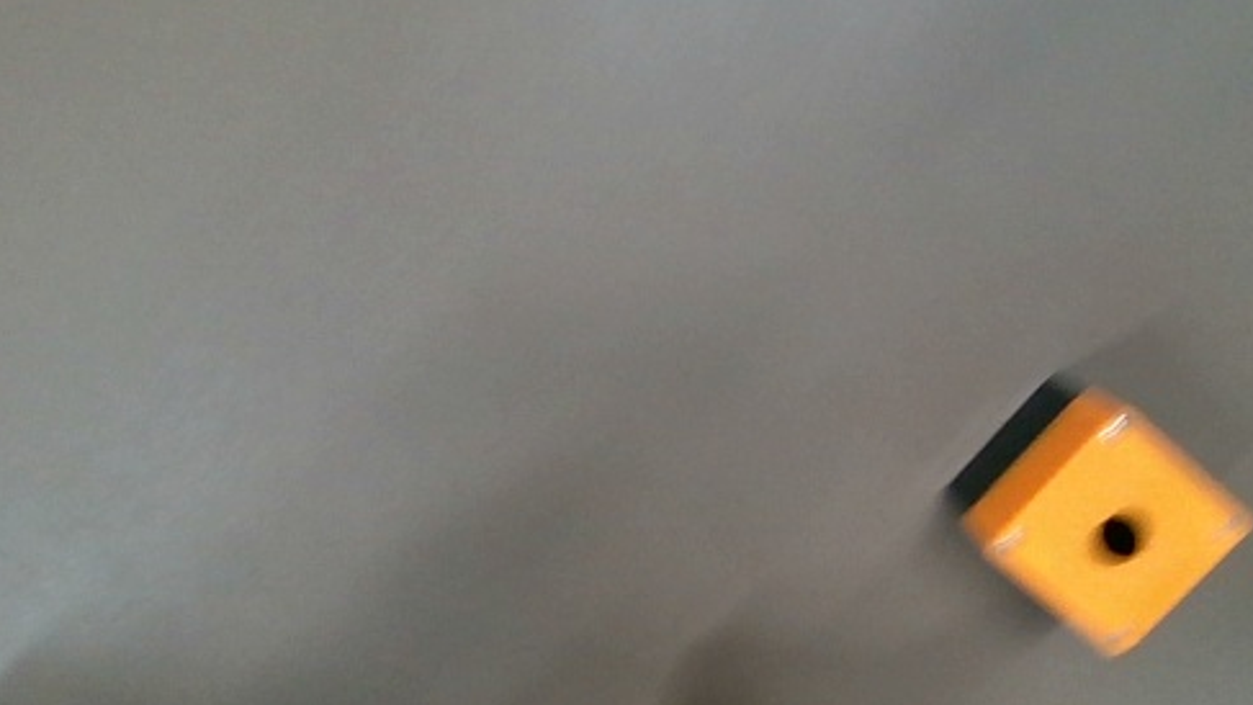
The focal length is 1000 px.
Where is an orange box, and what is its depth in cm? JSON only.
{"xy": [1079, 497], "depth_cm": 38.6}
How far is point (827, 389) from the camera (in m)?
0.434
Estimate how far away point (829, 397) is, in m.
0.434
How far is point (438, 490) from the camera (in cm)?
43.5
